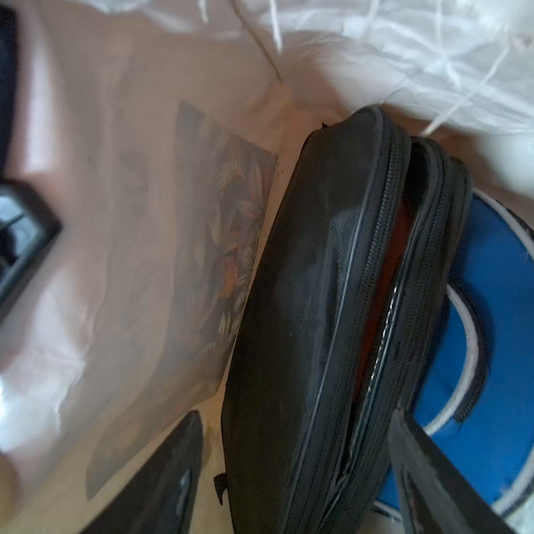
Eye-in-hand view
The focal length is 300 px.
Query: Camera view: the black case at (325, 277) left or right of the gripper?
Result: right
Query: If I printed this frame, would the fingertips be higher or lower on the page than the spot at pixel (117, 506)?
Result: higher
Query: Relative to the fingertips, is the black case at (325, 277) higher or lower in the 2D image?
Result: higher
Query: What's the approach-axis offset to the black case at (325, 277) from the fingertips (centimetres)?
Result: 6.9
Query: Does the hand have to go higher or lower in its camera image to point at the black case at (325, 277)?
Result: up
